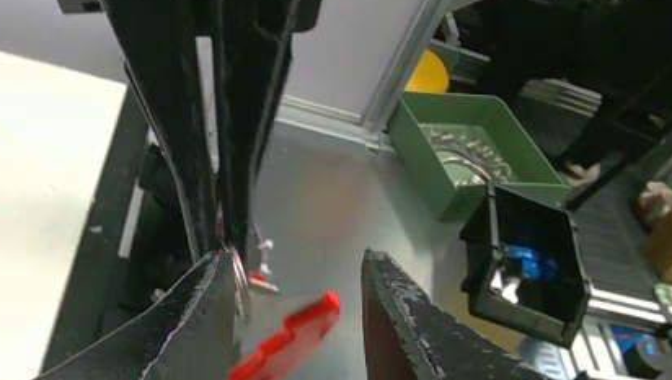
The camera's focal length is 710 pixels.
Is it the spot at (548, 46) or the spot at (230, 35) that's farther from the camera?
The spot at (548, 46)

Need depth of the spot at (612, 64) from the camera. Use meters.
1.92 m

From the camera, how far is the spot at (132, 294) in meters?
0.66 m

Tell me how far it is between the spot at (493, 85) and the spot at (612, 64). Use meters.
0.63 m

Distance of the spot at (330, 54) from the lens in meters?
0.93 m

